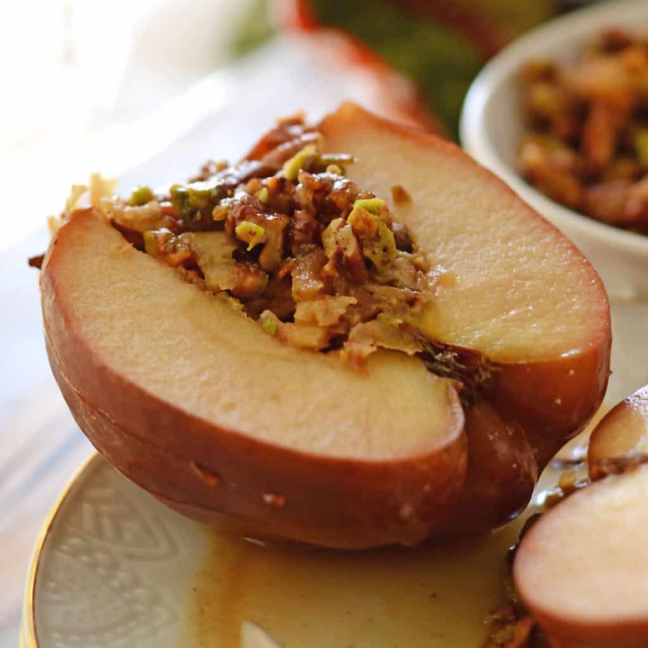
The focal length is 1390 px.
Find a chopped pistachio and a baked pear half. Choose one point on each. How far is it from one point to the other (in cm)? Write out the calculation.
Chopped pistachio: pixel (197, 199), depth ≈ 19.1 cm
Baked pear half: pixel (328, 336), depth ≈ 17.9 cm
Difference across the image ≈ 2.6 cm
Depth difference = 19.1 - 17.9 = 1.2 cm
Straight-line distance = √(difference across the image² + depth difference²) = √(2.6² + 1.2²) = 2.9 cm
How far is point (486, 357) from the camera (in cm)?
17.9
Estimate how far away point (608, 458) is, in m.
0.176
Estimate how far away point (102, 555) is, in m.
0.190
